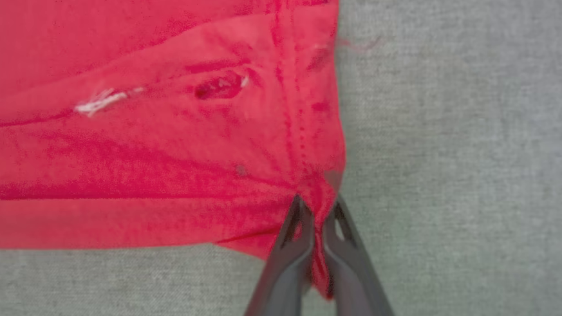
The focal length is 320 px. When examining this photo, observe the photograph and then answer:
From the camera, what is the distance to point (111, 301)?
124 millimetres

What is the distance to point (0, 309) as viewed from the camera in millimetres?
129

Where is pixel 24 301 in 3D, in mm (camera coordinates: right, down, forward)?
(-103, 57, 128)

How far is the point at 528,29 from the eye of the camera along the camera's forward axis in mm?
113

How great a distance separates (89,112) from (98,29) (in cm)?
3.2

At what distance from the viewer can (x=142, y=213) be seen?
121 mm

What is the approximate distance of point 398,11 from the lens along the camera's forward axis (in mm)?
117

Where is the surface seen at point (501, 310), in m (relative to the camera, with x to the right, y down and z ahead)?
(0.086, 0.059, 0.109)

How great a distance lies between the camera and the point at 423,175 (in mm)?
114

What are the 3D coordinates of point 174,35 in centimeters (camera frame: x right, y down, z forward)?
(-3.9, -4.5, 12.3)

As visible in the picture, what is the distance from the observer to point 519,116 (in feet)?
0.365

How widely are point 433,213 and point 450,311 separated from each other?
0.039 m

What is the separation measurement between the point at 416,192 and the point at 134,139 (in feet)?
0.346

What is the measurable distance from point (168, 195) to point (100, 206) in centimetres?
2.6

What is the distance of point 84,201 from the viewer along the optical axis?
0.124 metres

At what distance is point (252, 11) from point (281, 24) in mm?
12

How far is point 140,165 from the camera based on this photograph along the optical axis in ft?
0.397

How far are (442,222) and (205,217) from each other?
8.9 centimetres
